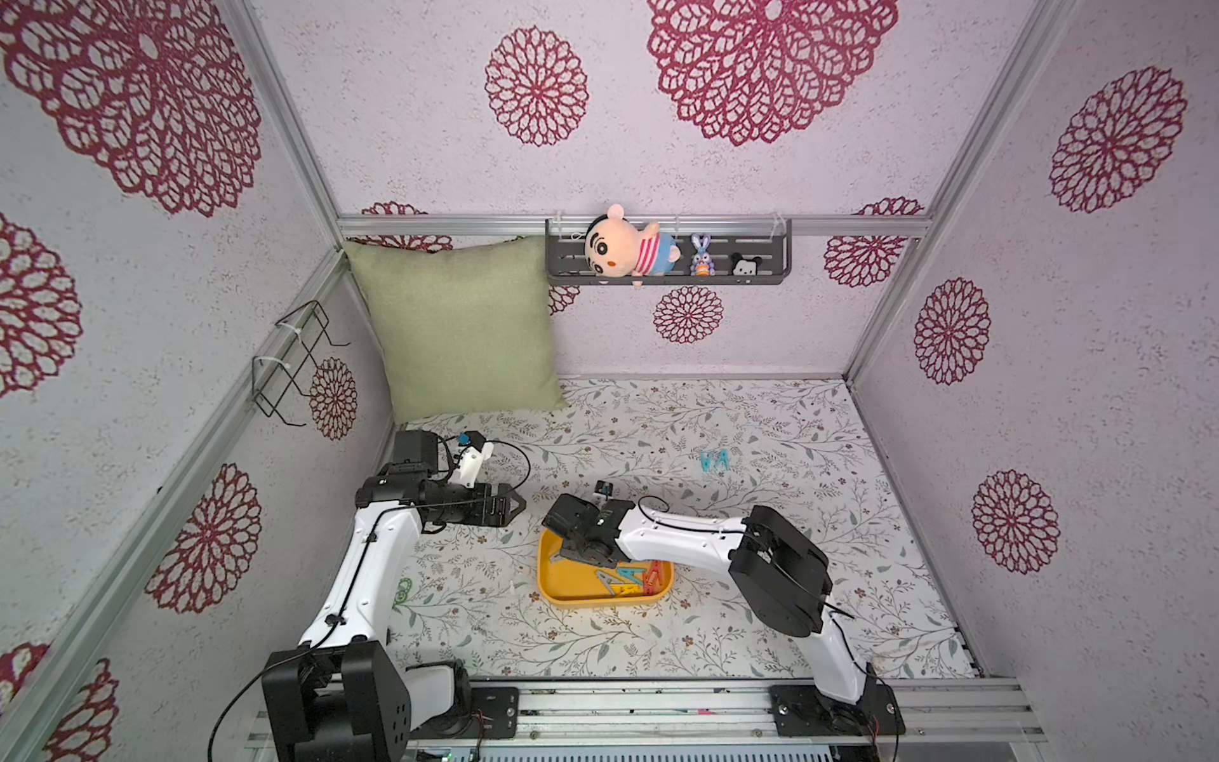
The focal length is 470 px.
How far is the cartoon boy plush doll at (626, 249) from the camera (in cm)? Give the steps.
Edge pixels: (587, 226), (666, 272)
Physical size ≈ 17.0 cm
Size in the image = √((666 − 587)² + (272 − 226)²) = 91 px
Depth = focal length × physical size ÷ size in the image = 470 × 17.0 ÷ 91 = 87.8 cm
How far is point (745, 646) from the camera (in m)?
0.823
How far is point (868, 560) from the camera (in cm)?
92.5
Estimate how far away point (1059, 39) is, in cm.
70.9
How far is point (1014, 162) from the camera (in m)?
0.798
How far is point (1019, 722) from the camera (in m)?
0.751
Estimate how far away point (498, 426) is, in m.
1.143
